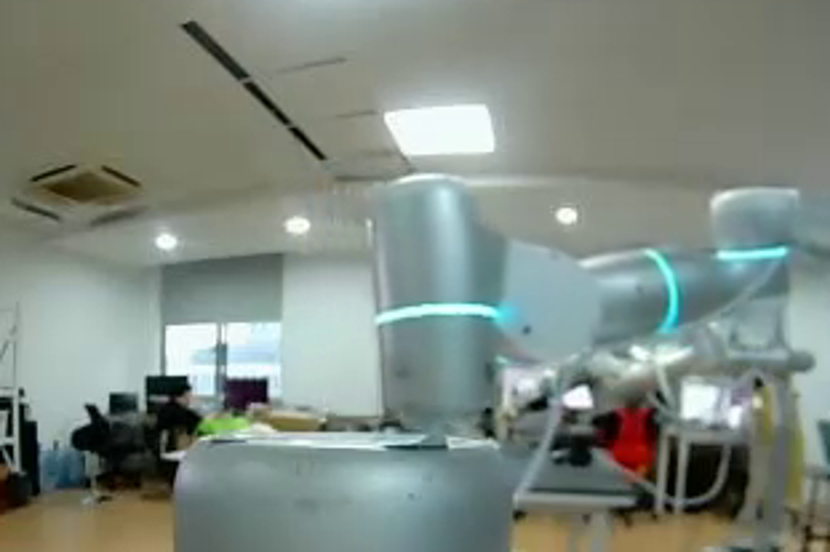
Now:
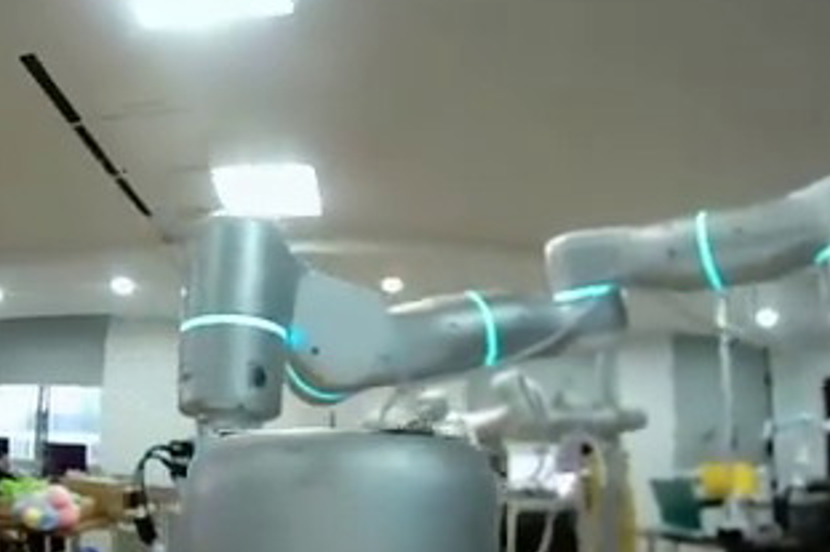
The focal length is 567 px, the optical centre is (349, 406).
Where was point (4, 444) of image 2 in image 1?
[183, 381]
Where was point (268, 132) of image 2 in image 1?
[439, 75]
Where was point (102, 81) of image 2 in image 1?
[267, 38]
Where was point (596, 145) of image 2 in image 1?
[756, 80]
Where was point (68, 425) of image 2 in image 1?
[248, 359]
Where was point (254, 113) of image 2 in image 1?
[423, 58]
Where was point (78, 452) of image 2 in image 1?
[260, 385]
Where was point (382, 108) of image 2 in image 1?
[548, 48]
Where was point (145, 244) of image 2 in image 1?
[319, 185]
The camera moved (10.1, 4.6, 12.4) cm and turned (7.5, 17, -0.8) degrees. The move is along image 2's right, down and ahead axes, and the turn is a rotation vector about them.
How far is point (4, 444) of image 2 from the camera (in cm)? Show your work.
Same point in image 1: (183, 381)
Lens distortion: too large to triangulate
Depth ≈ 473.2 cm
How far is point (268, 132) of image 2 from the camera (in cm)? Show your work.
Same point in image 1: (439, 75)
Lens distortion: too large to triangulate
Depth ≈ 262.3 cm
